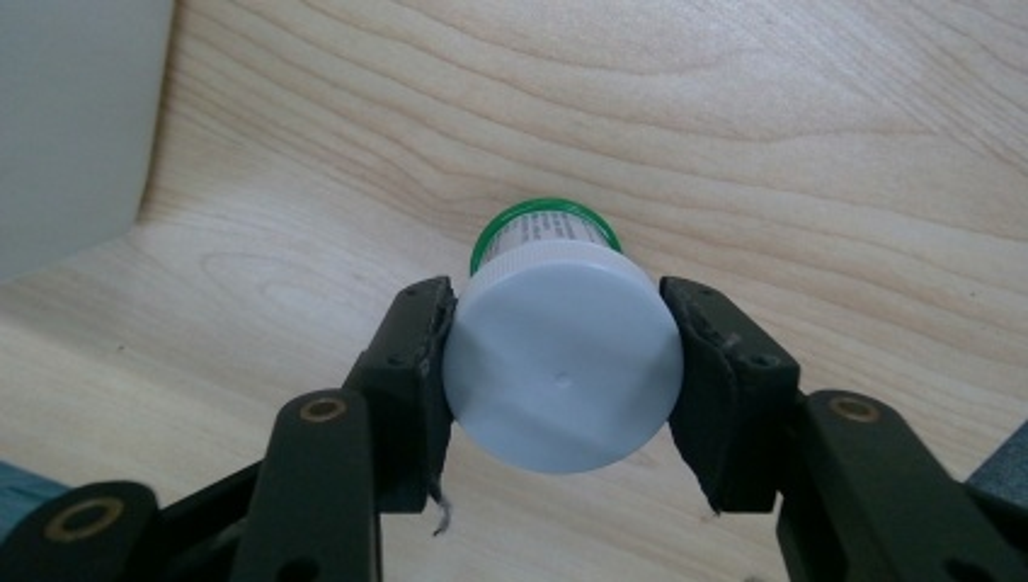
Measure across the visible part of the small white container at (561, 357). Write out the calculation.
True size: about 3.8 cm
Edges: (459, 308), (682, 375)
Size in the image = sqrt((682 - 459)^2 + (375 - 308)^2) = 233 px
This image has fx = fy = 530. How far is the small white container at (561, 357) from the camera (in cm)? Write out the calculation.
Depth = focal length * true size / size in the image = 530 * 3.8 / 233 = 8.6 cm
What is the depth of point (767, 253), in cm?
16.2
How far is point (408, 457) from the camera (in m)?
0.075
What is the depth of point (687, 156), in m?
0.153
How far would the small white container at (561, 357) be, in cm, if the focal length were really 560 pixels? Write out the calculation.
Depth = focal length * true size / size in the image = 560 * 3.8 / 233 = 9.1 cm
